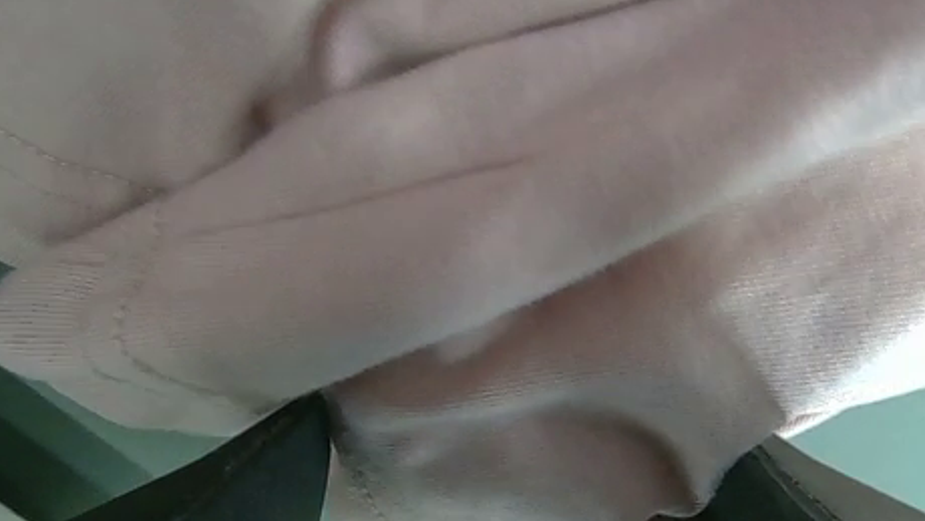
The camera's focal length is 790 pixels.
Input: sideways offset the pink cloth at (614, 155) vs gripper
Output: right: 1.2 centimetres
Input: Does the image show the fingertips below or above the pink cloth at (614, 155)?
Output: below
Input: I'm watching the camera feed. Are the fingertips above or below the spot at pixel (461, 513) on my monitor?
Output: above
